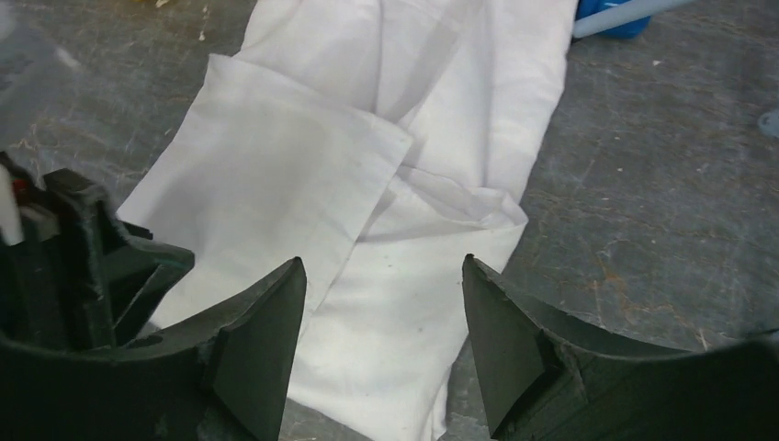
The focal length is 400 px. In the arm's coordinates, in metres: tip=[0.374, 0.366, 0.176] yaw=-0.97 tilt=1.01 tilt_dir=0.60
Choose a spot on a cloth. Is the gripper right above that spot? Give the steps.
Cloth: at (347, 160)
Spot straight below the gripper: (384, 269)
Offset right in the picture ≈ -0.026 m
Offset up in the picture ≈ 0.075 m
Picture right, in the arm's axes = (cos(yaw), sin(yaw)) = (cos(-0.97), sin(-0.97)) = (0.565, -0.825)
Picture up, in the arm's axes = (-sin(yaw), cos(yaw)) = (0.825, 0.565)
Move = offset right × picture right + offset up × picture up = -0.026 × (0.565, -0.825) + 0.075 × (0.825, 0.565) = (0.047, 0.064) m
Target = tip + move = (0.374, 0.366) + (0.047, 0.064) = (0.421, 0.430) m
Distance to move = √(0.047² + 0.064²) = 0.079 m
Lined up (within 0.02 m)? 0.079 ≥ 0.02, so no
